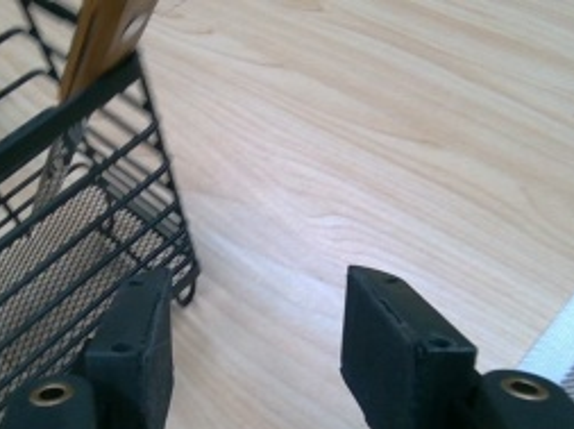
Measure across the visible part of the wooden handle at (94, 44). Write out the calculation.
True size ≈ 1.2 cm
Endpoints: (74, 38), (125, 55)
Apparent size = √((125 - 74)² + (55 - 38)²) = 54 px
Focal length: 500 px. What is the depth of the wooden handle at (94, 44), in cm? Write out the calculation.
Distance from the camera = focal length × true size / apparent size = 500 × 1.2 / 54 = 11.1 cm
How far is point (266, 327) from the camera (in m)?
0.216
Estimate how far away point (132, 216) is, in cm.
26.3
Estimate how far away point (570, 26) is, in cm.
29.5
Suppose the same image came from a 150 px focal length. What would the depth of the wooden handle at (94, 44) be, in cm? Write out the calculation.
Distance from the camera = focal length × true size / apparent size = 150 × 1.2 / 54 = 3.3 cm
